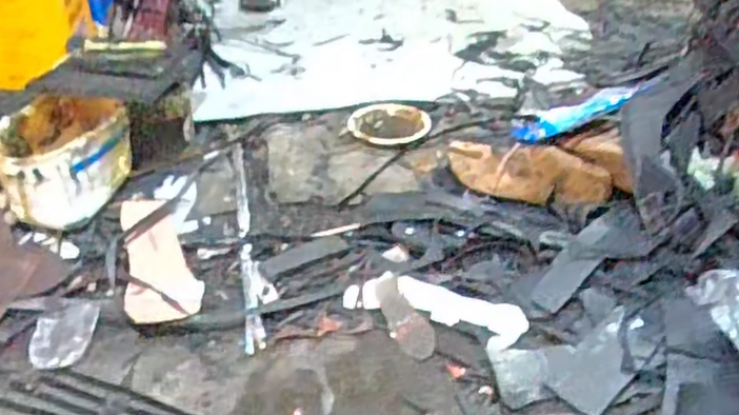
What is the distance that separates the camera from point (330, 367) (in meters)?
0.848

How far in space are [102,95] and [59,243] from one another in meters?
0.226

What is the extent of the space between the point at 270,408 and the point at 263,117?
0.611 metres

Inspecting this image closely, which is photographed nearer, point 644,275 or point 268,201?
point 644,275

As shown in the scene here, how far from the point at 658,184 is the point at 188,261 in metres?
0.631

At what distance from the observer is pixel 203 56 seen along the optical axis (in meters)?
1.467

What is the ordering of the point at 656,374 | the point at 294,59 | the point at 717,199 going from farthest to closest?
the point at 294,59 > the point at 717,199 > the point at 656,374

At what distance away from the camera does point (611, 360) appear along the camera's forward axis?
838 mm

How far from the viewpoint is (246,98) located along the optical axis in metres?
1.320

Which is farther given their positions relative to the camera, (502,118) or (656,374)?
(502,118)

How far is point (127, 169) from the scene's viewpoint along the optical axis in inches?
42.49

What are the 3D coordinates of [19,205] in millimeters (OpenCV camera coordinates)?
(-472, -2, 984)

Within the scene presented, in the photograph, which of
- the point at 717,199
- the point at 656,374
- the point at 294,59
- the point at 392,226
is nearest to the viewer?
the point at 656,374

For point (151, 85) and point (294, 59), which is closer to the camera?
point (151, 85)

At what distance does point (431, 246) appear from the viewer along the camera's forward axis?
1.007 m

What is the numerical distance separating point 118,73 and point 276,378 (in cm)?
52.5

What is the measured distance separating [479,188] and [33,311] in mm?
631

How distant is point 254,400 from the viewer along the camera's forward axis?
0.802 m

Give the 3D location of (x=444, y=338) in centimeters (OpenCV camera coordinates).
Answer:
(9.1, 15.8, 87.8)

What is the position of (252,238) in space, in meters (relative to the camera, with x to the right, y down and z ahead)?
(-0.167, 0.044, 1.038)

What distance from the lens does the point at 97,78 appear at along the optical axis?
1.051m

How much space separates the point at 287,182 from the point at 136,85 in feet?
0.872

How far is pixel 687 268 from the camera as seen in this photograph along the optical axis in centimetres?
89.7
